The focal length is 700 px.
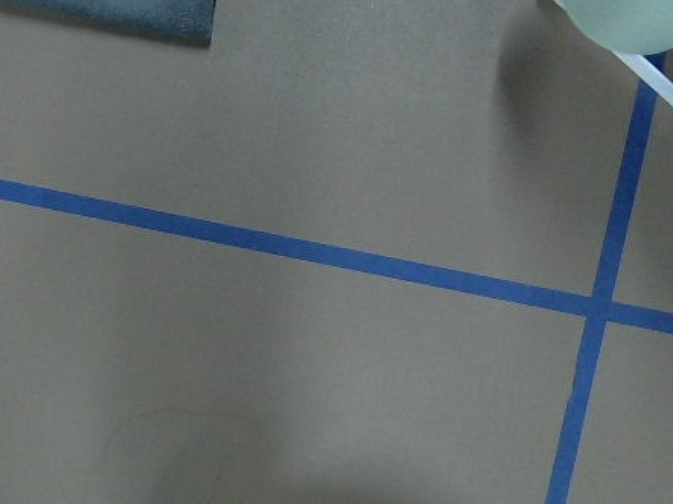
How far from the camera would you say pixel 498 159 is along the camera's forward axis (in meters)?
0.354

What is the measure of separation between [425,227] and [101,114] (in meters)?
0.173

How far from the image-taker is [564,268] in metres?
0.355

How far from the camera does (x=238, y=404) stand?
13.88 inches

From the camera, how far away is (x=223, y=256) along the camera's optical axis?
35.2cm

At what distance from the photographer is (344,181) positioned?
0.353 metres

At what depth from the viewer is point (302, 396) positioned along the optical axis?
353 mm

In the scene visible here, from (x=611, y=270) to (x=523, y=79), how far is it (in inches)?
4.03

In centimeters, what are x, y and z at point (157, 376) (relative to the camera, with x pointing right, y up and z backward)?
(-9.1, -6.4, -35.2)

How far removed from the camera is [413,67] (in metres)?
0.353

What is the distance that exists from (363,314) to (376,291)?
0.013 m

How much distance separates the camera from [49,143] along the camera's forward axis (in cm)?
35.1

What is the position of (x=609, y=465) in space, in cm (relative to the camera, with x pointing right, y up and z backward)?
(13.4, -10.5, -35.5)

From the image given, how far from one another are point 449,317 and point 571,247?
68 mm

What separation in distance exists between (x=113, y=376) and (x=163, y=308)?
0.044 m

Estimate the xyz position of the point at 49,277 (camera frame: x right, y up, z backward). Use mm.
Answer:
(-147, -13, -351)

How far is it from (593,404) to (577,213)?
0.094 metres

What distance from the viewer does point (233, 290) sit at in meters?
0.352
